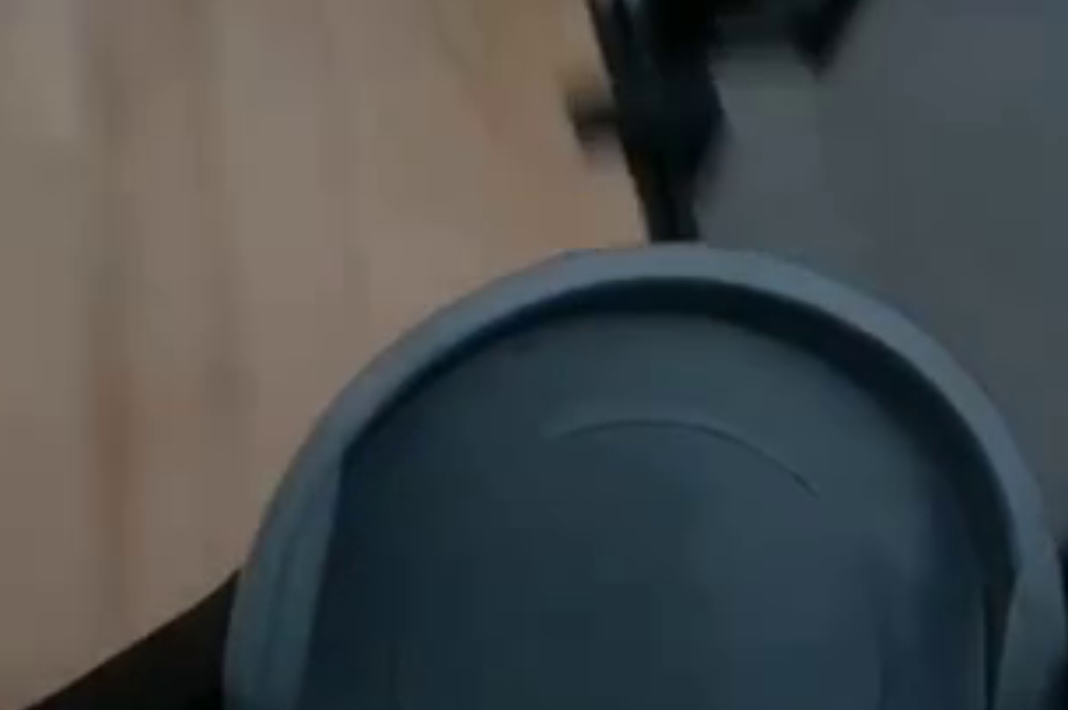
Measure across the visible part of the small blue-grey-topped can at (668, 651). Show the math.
Physical size: about 6.3 cm
Opposite edges: (228, 655), (1061, 648)
Apparent size = sqrt((1061 - 228)^2 + (655 - 648)^2) = 833 px
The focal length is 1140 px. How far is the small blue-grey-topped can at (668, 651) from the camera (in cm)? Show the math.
Depth = focal length * physical size / apparent size = 1140 * 6.3 / 833 = 8.6 cm
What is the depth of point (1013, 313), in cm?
135.0
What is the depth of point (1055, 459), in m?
1.282
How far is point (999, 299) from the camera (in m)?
1.356
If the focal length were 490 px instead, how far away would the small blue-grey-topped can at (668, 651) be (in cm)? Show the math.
Depth = focal length * physical size / apparent size = 490 * 6.3 / 833 = 3.7 cm
